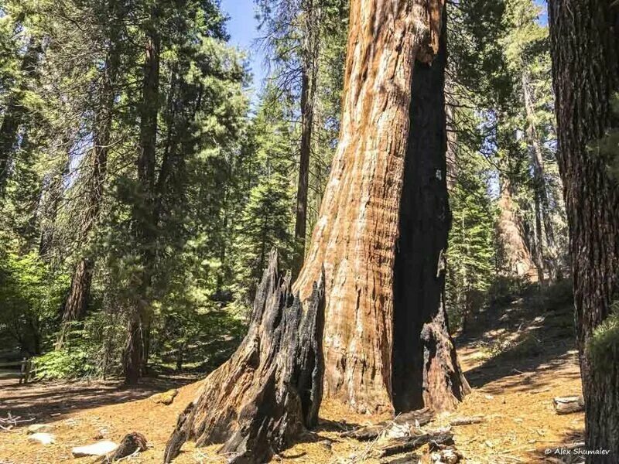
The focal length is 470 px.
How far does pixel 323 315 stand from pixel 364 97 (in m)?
3.29

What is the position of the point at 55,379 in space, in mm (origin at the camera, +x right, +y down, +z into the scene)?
(-6563, 3806, 12188)

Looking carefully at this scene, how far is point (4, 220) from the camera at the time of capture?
1761cm

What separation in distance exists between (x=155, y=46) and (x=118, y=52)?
113 centimetres

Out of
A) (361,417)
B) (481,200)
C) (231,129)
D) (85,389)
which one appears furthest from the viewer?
(481,200)

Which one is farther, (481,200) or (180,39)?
(481,200)

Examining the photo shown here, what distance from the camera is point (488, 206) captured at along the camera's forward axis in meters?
23.5

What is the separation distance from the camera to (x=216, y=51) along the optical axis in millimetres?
12039

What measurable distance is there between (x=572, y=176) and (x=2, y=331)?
730 inches

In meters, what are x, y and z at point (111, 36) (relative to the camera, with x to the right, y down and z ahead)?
(-4.35, -4.28, 10.34)

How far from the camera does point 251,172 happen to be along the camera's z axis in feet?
96.8

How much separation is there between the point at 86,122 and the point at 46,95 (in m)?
1.31

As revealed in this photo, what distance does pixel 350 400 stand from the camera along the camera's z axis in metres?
5.30

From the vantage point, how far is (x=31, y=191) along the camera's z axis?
15.9 m

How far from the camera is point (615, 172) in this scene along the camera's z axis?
2.27 metres

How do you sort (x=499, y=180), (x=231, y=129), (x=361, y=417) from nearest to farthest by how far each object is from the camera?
(x=361, y=417), (x=231, y=129), (x=499, y=180)

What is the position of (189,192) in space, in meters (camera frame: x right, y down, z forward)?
(-3.12, -1.03, 12.26)

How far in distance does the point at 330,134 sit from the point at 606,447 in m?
12.6

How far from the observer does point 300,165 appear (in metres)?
13.0

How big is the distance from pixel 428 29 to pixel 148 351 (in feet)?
36.6

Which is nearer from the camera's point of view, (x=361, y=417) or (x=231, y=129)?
(x=361, y=417)

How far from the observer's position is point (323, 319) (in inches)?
196

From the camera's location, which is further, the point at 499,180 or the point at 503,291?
the point at 499,180
